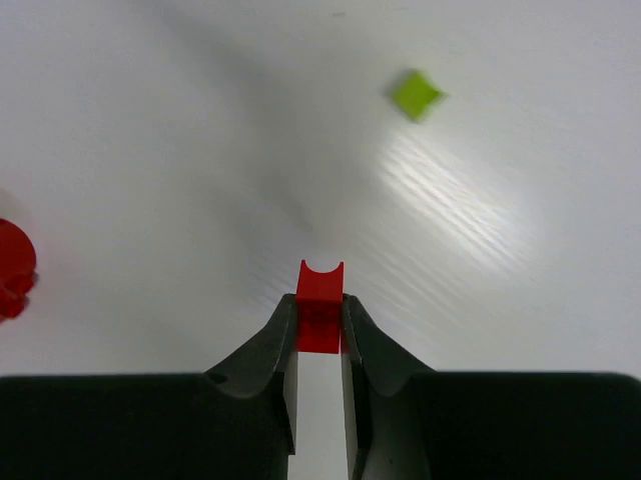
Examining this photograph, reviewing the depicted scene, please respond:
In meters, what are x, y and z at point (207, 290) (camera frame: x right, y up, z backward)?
(-0.059, -0.022, -0.193)

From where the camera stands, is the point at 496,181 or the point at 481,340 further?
the point at 481,340

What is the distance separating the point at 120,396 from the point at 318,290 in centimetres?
10.1

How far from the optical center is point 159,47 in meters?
0.161

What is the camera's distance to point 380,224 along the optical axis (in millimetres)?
178

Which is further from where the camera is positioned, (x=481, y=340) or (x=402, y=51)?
(x=481, y=340)

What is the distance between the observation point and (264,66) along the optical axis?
0.527ft

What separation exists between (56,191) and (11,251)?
3.4 cm

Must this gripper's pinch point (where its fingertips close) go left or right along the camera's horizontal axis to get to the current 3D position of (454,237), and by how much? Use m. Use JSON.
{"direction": "right", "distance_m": 0.060}

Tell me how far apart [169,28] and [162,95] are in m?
0.026

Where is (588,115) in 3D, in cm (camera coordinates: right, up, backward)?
(10.7, 5.3, -16.0)

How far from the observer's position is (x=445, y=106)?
0.162 meters

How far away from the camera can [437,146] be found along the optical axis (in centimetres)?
16.7

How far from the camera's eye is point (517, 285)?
0.602 feet

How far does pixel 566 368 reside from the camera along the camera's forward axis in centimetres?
19.5

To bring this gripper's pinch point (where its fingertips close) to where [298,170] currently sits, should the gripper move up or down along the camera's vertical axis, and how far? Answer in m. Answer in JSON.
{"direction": "up", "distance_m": 0.054}

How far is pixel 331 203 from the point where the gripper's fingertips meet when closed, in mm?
49

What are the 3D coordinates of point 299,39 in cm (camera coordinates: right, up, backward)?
(-1.1, 8.2, -15.7)

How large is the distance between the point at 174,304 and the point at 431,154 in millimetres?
141

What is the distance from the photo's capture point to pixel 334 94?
0.163 m

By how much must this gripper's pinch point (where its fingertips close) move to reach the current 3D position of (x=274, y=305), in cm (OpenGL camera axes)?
(-2.3, -0.8, -4.4)

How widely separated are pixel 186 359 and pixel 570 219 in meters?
0.197

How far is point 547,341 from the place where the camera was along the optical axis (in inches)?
7.53

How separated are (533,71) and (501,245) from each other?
0.073 meters

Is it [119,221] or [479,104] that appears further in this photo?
[119,221]
